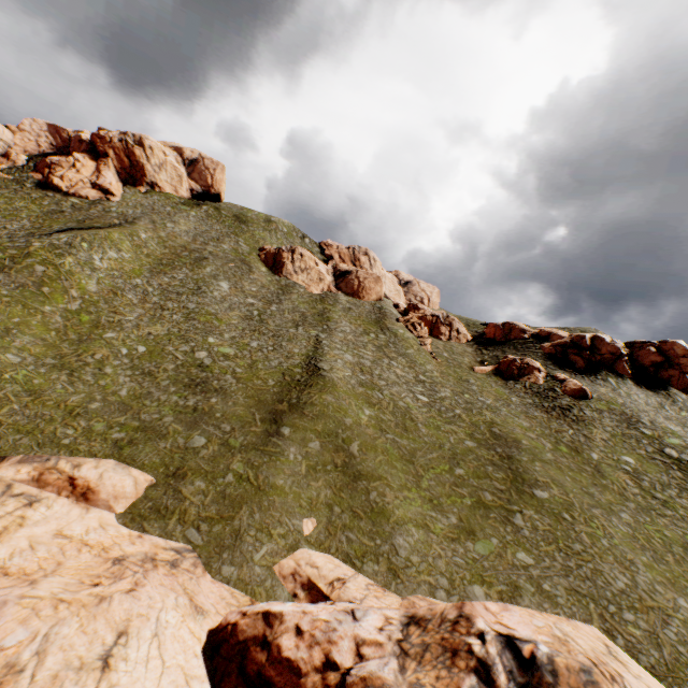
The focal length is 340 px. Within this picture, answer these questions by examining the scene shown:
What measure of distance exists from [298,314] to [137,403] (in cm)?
2589

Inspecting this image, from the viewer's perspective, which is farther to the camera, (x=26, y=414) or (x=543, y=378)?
(x=543, y=378)

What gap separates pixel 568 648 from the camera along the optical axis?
11.8 m

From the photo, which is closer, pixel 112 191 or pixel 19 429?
pixel 19 429

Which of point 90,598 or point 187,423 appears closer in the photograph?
point 90,598

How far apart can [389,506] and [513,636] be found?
11.9m

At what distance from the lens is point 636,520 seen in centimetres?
2689

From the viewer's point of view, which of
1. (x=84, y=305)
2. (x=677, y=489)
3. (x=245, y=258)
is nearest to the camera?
(x=677, y=489)

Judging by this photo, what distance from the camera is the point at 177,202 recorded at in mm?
72062

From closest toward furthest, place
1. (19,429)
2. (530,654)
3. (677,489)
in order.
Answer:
(530,654), (19,429), (677,489)

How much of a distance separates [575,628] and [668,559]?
1714 cm

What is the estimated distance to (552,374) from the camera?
48.2 m

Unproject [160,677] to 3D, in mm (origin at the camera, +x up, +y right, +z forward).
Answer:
(-10347, -5682, 10664)

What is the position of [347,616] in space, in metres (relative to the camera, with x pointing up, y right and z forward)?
(-10.28, 0.14, 12.98)

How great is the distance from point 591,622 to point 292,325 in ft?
128

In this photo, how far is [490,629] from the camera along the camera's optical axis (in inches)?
476

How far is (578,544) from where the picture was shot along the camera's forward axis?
23.0m

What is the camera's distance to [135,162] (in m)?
69.8

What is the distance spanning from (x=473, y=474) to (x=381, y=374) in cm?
1568

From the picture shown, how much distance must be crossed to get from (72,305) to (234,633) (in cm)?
3602

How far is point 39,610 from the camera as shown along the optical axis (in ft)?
34.8

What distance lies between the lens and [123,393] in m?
28.9

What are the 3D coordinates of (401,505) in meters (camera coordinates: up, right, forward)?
(-11.20, 3.98, 23.81)
